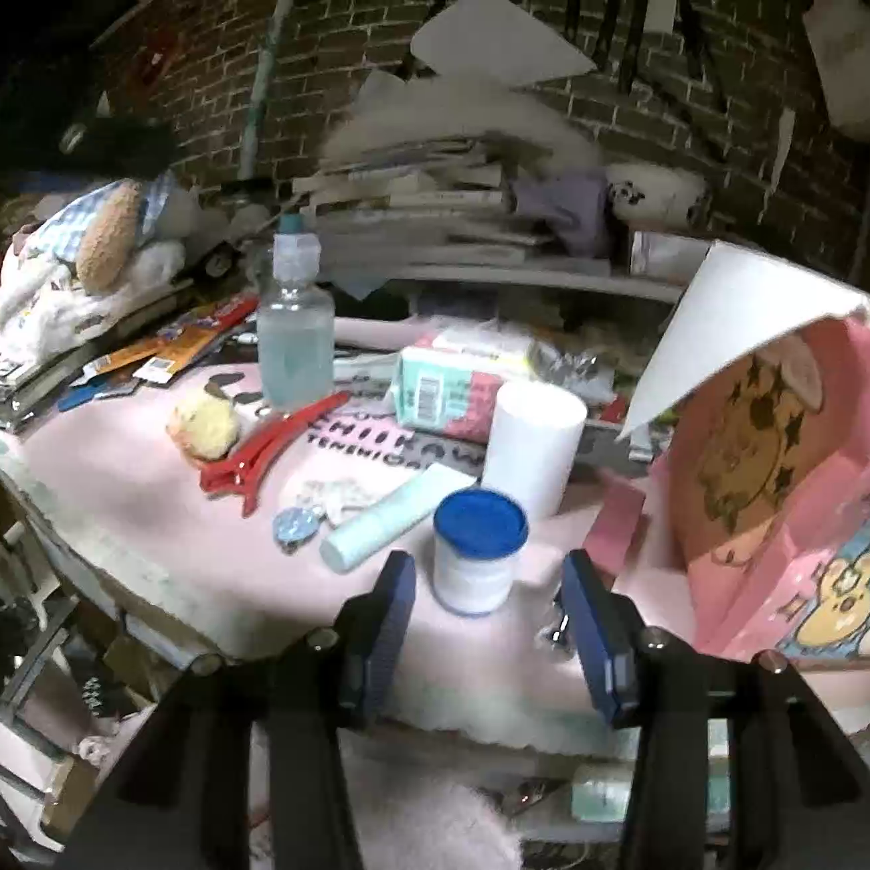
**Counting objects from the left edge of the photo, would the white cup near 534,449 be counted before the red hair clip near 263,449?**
no

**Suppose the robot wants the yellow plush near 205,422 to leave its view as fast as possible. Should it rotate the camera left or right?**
right

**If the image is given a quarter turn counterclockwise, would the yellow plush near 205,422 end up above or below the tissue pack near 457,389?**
below

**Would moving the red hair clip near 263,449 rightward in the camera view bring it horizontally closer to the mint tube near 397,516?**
yes

